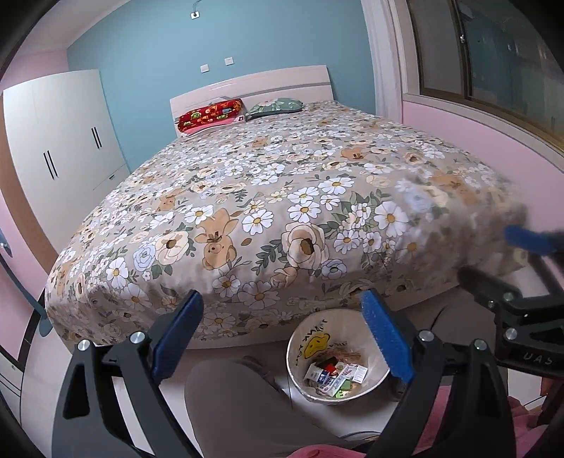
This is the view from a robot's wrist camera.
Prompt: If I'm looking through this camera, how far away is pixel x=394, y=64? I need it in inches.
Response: 55.2

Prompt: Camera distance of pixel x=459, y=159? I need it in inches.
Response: 21.5

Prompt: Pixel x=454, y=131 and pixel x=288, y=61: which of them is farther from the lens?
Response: pixel x=288, y=61

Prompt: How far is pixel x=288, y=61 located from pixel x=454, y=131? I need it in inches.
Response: 70.2

